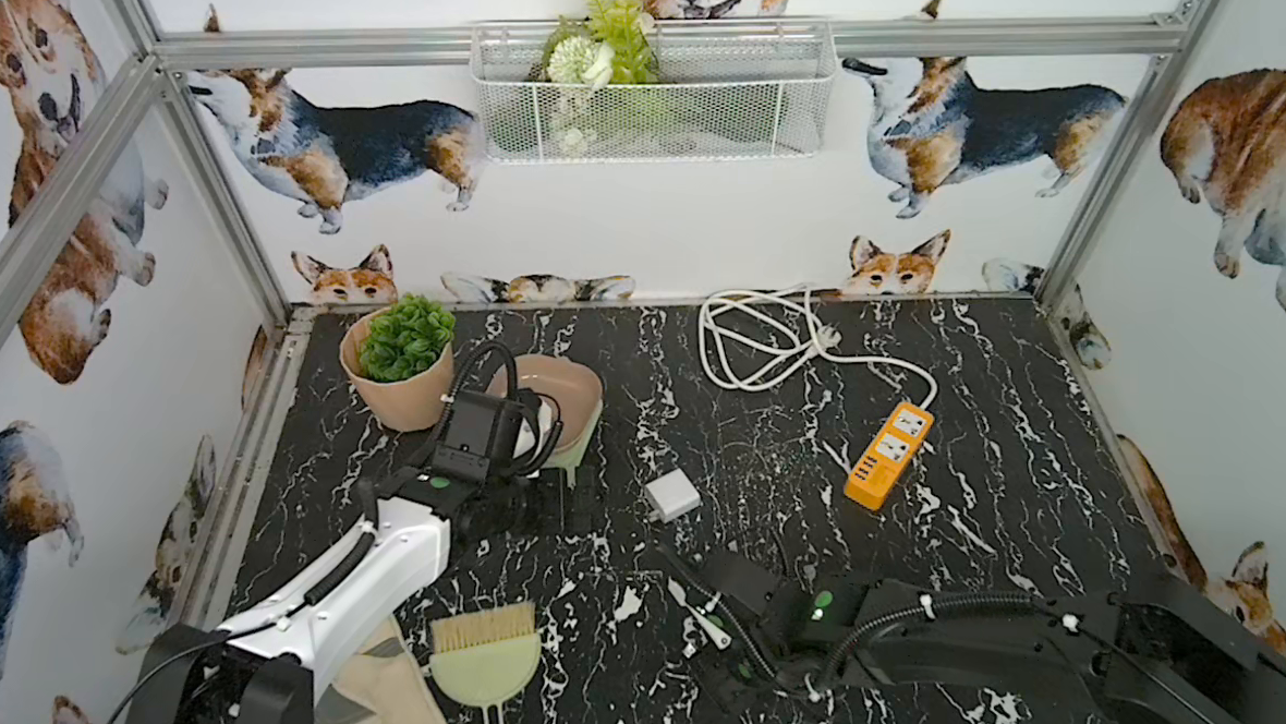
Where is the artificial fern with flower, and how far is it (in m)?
(603, 55), 0.832 m
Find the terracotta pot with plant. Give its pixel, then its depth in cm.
(399, 358), 102.1 cm
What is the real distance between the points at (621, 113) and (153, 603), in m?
0.78
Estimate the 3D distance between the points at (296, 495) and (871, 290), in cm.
89.0
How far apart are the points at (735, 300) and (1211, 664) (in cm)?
83.6
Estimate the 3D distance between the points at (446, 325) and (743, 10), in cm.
52.1
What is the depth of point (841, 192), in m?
1.14
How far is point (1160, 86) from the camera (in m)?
0.99
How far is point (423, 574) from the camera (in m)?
0.60
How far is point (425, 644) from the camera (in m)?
0.91
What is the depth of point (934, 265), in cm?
125.3
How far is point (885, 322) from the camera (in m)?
1.23
